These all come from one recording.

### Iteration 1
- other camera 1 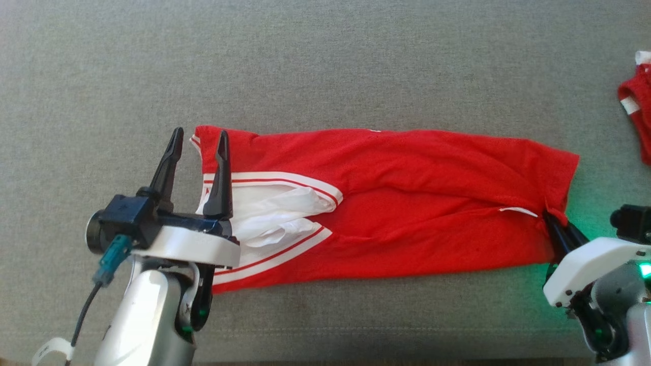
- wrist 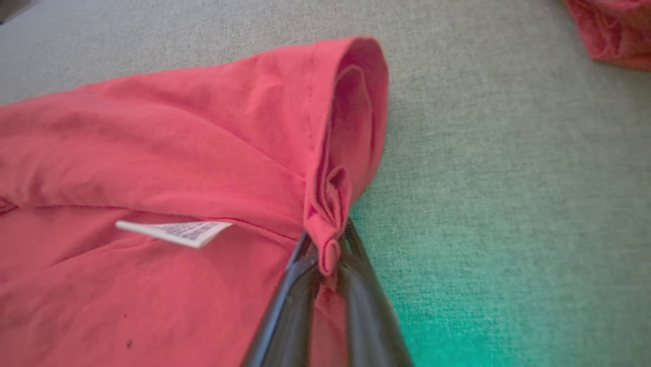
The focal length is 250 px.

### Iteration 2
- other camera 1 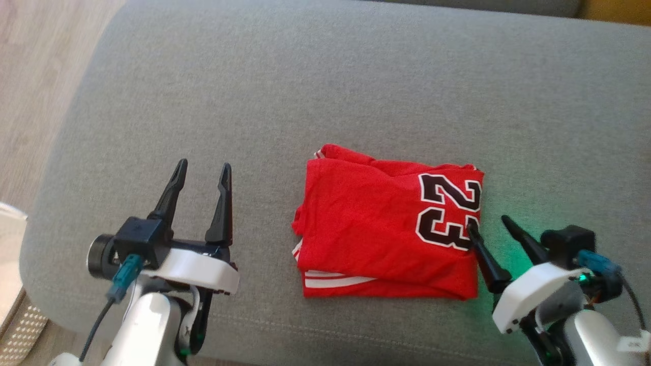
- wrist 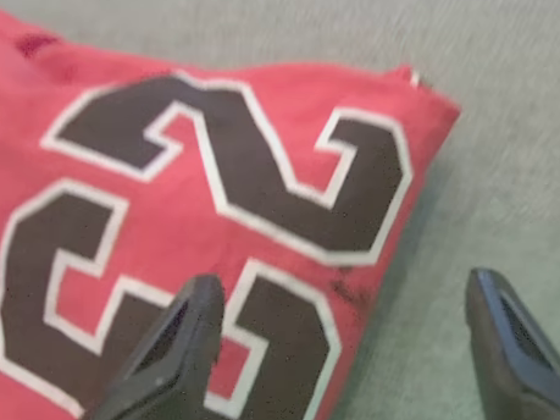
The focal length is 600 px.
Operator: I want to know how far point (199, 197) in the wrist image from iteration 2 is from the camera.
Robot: Approximately 5.0 in.
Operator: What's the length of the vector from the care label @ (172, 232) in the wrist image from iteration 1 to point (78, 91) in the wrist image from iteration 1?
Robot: Approximately 4.6 in.
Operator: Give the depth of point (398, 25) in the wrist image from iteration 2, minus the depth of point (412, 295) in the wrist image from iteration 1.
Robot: 4.4 in.
